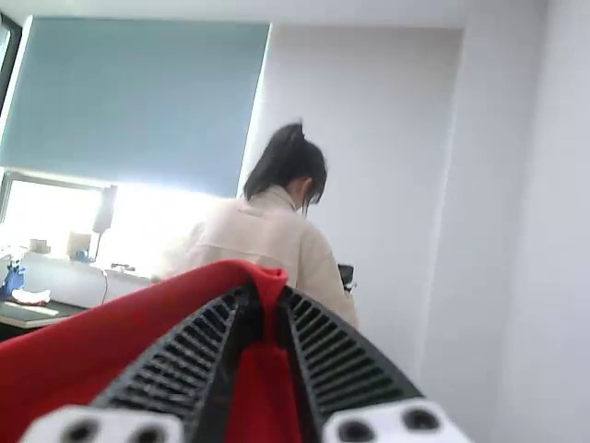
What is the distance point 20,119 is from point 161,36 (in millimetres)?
1154

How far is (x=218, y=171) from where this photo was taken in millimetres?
2262

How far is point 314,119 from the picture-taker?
2052mm

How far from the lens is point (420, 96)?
1898mm

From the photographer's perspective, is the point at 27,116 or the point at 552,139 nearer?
the point at 552,139

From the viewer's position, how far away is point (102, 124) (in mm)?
2554

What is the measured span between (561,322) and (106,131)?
2.508 m

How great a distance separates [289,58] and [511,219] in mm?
1320

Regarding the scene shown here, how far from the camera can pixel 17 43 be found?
2.795 meters

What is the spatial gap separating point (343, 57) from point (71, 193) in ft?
5.952

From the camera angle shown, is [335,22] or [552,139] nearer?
[552,139]

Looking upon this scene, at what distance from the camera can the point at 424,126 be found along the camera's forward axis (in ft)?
6.131

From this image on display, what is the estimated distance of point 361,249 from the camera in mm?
1865

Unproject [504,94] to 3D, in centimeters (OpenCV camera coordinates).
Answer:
(81.6, -51.5, 169.4)

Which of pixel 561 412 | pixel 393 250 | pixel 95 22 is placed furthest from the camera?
pixel 95 22

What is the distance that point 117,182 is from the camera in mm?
2465

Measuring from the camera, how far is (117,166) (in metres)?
2.481

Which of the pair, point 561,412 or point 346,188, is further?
point 346,188

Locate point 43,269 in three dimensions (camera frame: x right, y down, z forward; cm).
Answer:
(-151.2, 28.0, 242.9)

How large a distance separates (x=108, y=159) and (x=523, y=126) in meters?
2.214

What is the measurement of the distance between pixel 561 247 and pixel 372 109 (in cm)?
101.0

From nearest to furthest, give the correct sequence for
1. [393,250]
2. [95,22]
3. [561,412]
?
[561,412] < [393,250] < [95,22]

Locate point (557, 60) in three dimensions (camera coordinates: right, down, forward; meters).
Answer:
(0.946, -0.601, 1.553)
